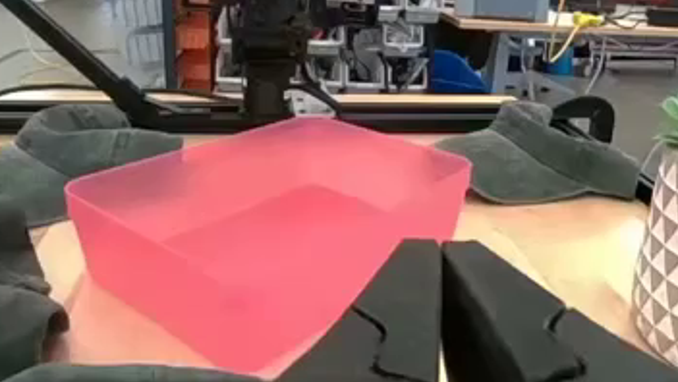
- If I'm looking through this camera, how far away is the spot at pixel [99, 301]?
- Roughly 0.427 m.
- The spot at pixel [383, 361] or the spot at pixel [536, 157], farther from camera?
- My answer is the spot at pixel [536, 157].
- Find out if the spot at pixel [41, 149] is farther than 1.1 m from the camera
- No
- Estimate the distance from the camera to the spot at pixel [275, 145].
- That's 0.574 m.
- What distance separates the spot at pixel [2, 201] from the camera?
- The camera is 0.457 m from the spot at pixel [2, 201].
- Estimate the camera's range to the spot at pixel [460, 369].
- 0.089 m from the camera.
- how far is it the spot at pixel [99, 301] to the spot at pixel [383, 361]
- Somewhere around 0.401 m.
